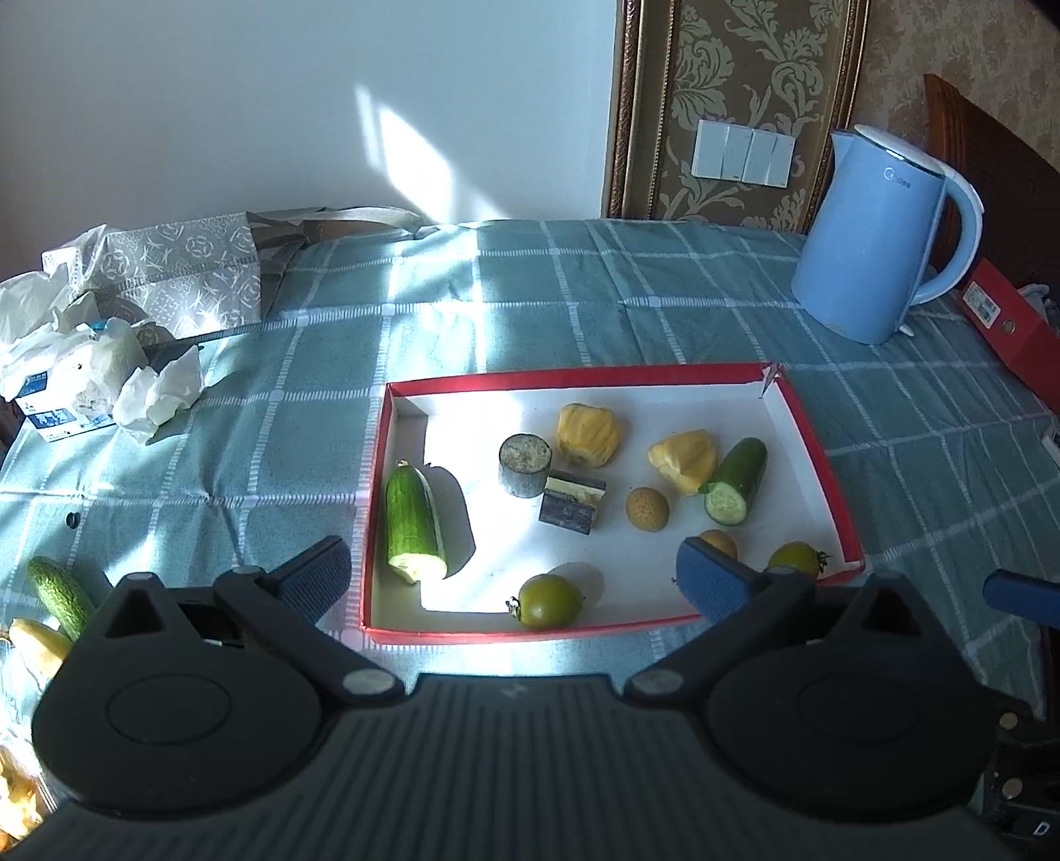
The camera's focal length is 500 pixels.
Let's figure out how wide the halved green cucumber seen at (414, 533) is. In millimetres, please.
31
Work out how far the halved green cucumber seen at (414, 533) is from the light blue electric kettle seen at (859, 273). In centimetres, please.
51.0
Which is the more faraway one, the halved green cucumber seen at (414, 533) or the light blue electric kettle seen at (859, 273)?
light blue electric kettle
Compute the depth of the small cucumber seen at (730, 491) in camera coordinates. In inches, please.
11.7
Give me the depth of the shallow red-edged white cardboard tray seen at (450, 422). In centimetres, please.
37.0
